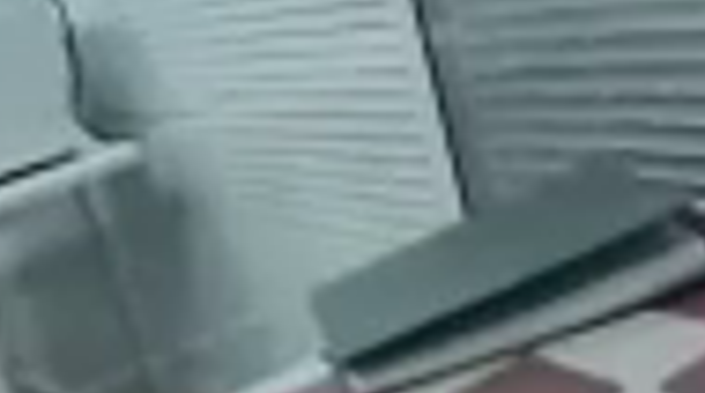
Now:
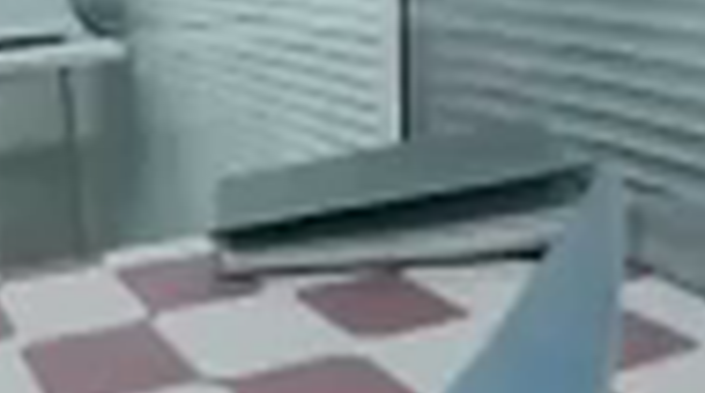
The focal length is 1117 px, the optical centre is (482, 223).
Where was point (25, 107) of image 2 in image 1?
[45, 225]
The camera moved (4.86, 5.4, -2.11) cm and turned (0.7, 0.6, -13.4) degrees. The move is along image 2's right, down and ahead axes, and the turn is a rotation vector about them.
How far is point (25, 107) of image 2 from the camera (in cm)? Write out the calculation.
Same point in image 1: (45, 225)
Lens distortion: too large to triangulate
Estimated depth ≈ 210.4 cm
